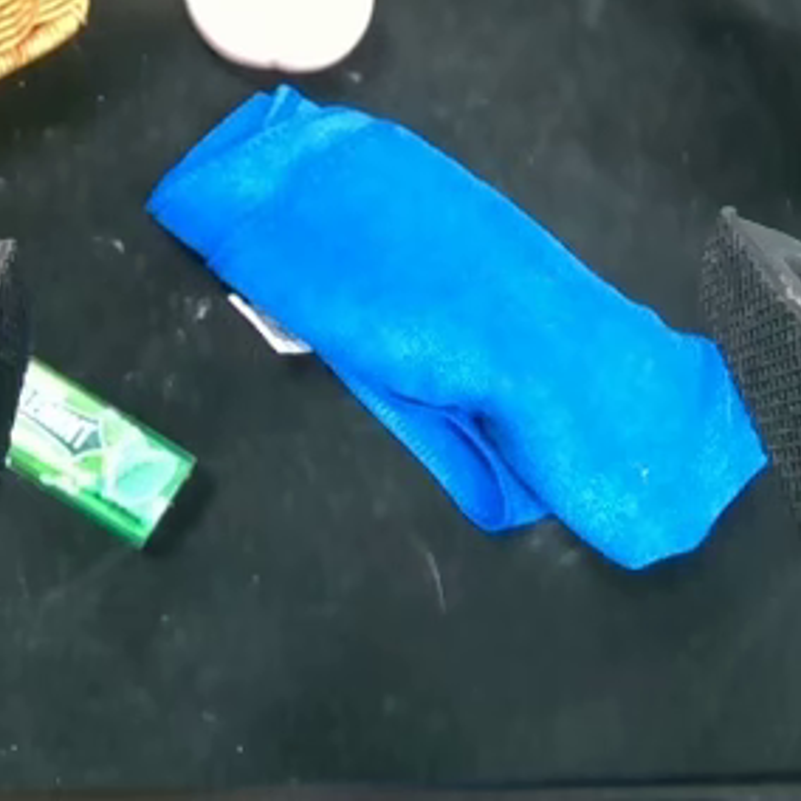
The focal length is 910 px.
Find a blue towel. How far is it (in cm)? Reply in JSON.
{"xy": [565, 407], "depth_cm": 26.5}
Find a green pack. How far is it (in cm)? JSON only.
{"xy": [88, 452], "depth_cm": 26.4}
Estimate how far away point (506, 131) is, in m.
0.369
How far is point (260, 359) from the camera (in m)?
0.307
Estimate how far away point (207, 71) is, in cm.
34.8
